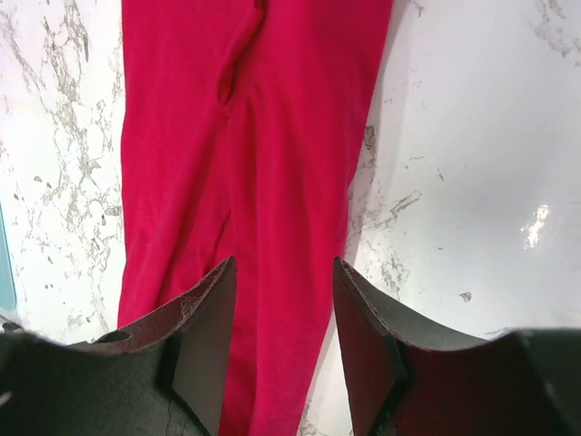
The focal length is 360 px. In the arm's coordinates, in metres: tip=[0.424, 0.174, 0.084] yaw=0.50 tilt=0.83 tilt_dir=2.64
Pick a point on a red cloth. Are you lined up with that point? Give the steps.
Red cloth: pixel (249, 93)
Where the gripper would land if lowered vertically: (333, 240)
Gap right in the picture ≈ -0.050 m
Gap up in the picture ≈ 0.080 m
Picture right, in the arm's axes = (cos(yaw), sin(yaw)) = (cos(0.50), sin(0.50)) = (0.878, 0.479)
Picture up, in the arm's axes = (-sin(yaw), cos(yaw)) = (-0.479, 0.878)
Move = gap right · picture right + gap up · picture up = -0.050 · (0.878, 0.479) + 0.080 · (-0.479, 0.878) = (-0.082, 0.046) m
New position = tip + move = (0.424, 0.174) + (-0.082, 0.046) = (0.342, 0.220) m
Distance to move = √((-0.082)² + 0.046²) = 0.094 m
Lined up (within 0.02 m)? 0.094 ≥ 0.02, so no
